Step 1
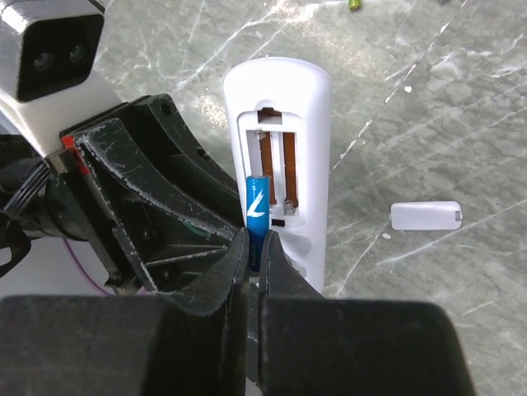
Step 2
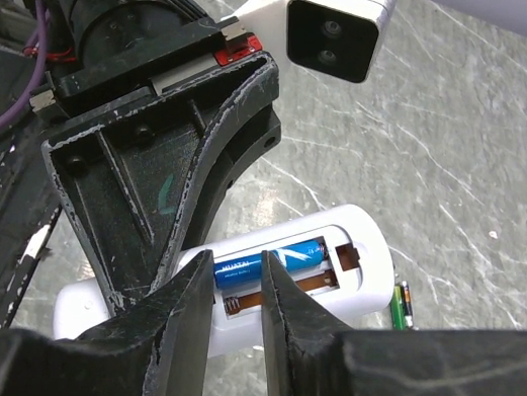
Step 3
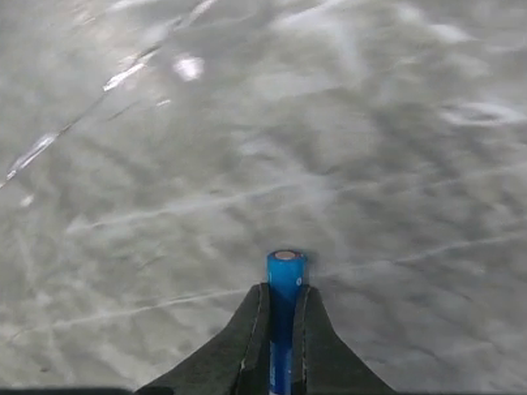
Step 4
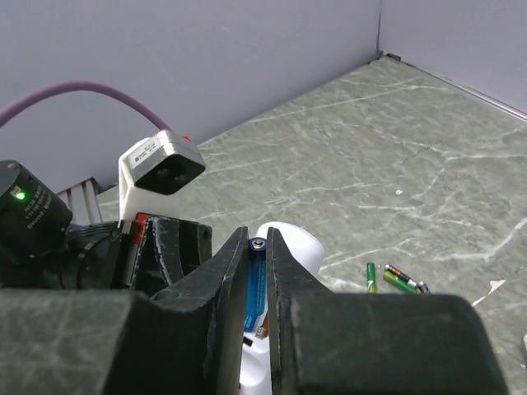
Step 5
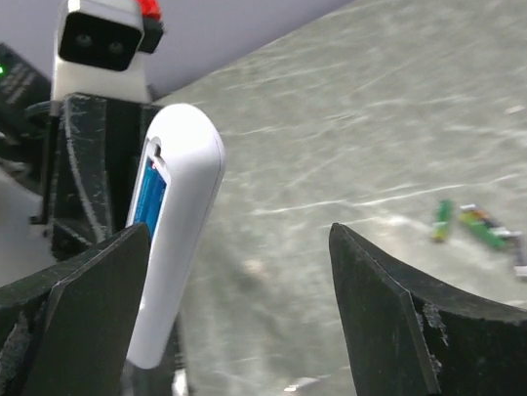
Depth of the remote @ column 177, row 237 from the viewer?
0.158 m
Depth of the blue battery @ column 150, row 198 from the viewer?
0.165 m
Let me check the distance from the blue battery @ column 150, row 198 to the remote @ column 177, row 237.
0.022 m
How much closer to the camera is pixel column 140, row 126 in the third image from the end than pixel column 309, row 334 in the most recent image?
0.234 m
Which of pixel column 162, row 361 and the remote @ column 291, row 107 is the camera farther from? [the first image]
the remote @ column 291, row 107
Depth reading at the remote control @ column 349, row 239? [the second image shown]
0.158 m
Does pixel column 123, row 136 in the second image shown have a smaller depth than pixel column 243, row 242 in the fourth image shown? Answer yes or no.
no
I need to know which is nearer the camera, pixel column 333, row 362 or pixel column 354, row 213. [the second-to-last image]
pixel column 333, row 362
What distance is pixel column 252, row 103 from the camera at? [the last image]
0.580 m
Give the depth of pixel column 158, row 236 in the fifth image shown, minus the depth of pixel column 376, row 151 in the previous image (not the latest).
-0.412 m
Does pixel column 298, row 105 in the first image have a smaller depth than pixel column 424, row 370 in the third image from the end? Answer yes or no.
yes
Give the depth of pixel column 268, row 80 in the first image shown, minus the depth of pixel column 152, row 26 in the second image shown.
-0.054 m
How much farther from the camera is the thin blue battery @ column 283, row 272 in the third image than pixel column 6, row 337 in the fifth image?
0.078 m
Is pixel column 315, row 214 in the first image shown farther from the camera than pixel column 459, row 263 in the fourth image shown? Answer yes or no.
no
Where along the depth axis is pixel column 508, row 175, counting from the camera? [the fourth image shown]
0.494 m
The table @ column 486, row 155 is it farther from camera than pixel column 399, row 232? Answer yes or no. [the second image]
yes
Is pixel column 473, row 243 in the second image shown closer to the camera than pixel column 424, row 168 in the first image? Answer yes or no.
no
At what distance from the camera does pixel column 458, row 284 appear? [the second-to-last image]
0.400 m
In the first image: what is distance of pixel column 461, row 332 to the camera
0.321 m
